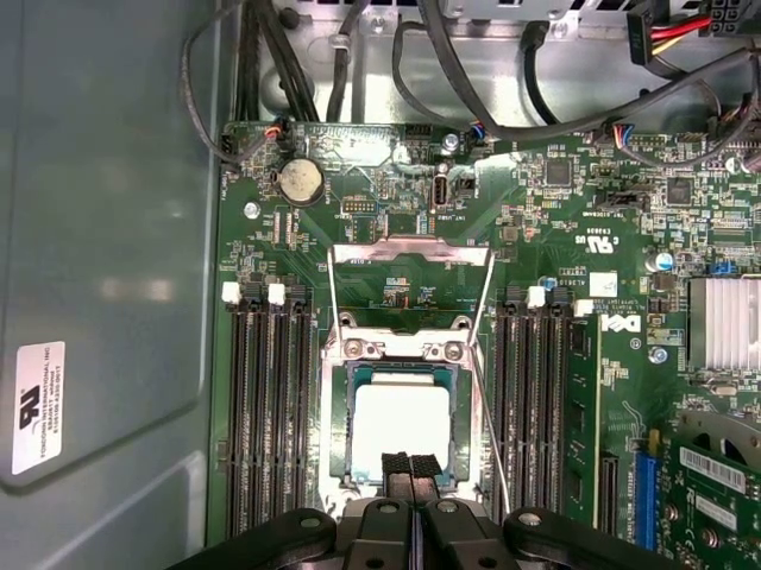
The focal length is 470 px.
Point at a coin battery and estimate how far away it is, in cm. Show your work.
Location: (300, 178)
Edge pixels: (285, 165), (318, 197)
Apparent size = √((318 - 285)² + (197 - 165)²) = 46 px
Real size ≈ 2.2 cm
Distance from the camera = focal length · real size / apparent size = 470 · 2.2 / 46 = 22.5 cm
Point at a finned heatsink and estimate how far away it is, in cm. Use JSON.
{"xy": [724, 322], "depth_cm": 20.7}
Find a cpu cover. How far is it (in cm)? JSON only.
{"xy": [410, 249], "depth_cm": 21.8}
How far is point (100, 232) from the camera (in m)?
0.14
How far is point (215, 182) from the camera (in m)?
0.22
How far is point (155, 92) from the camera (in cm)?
16.9
